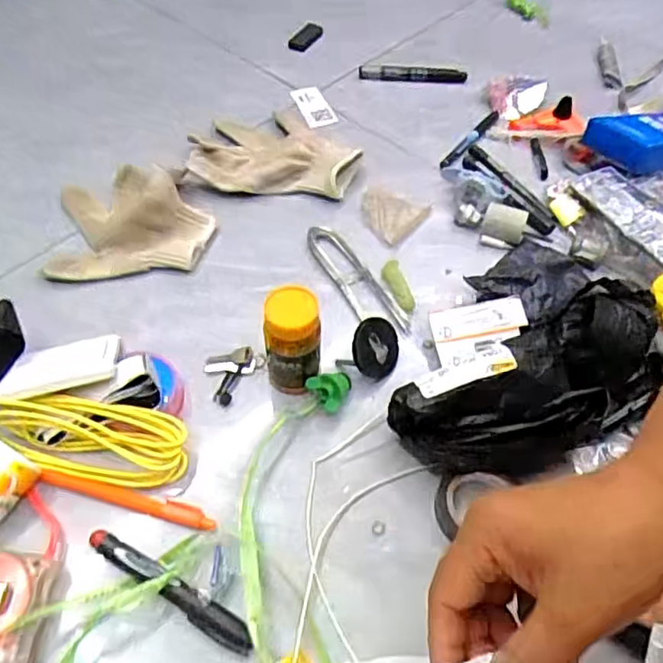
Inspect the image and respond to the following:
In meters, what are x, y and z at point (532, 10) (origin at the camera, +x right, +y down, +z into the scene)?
(0.274, -0.437, 0.828)

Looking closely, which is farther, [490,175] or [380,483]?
[490,175]

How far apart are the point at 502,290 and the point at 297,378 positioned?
205mm

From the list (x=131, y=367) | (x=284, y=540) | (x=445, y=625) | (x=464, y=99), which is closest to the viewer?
(x=445, y=625)

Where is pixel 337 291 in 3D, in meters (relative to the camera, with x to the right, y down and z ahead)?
(0.006, -0.039, 0.584)

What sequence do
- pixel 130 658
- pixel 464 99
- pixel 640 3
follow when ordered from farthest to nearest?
1. pixel 640 3
2. pixel 464 99
3. pixel 130 658

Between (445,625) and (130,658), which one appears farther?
(130,658)

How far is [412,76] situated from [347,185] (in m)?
0.222

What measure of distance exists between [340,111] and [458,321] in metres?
0.353

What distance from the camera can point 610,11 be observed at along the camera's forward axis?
110.2 cm

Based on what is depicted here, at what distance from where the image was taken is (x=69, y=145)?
717mm

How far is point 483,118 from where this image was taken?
0.752 meters

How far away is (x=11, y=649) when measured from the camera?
1.211 feet

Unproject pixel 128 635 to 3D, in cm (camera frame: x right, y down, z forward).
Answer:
(-13.2, 19.7, 39.5)

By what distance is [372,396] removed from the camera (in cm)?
50.4

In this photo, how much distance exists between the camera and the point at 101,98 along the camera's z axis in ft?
2.490

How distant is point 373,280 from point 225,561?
0.289 meters

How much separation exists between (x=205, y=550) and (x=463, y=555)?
0.757 feet

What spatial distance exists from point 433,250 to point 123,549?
395mm

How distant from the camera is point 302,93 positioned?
759mm

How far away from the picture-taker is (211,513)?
17.53 inches

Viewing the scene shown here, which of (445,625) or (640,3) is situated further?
(640,3)

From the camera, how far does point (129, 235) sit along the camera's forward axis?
1.933 ft
